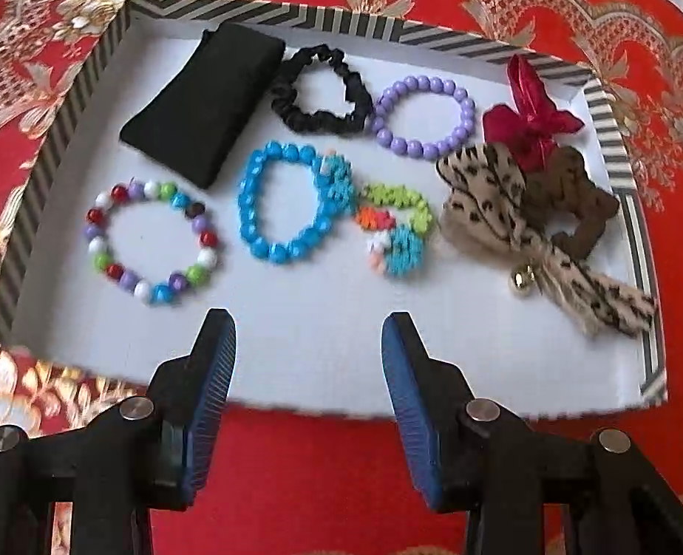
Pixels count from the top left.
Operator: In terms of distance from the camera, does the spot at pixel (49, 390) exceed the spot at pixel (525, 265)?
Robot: No
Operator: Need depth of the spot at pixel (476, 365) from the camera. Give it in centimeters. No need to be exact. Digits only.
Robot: 22
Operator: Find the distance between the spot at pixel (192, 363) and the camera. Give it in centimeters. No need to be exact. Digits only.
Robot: 10
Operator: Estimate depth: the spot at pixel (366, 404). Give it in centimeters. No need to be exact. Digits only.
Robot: 21
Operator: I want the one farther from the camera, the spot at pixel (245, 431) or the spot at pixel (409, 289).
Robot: spot at pixel (409, 289)
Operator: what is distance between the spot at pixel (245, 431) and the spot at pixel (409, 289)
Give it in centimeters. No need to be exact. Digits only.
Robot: 10
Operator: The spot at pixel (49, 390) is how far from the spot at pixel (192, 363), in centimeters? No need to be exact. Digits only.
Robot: 14
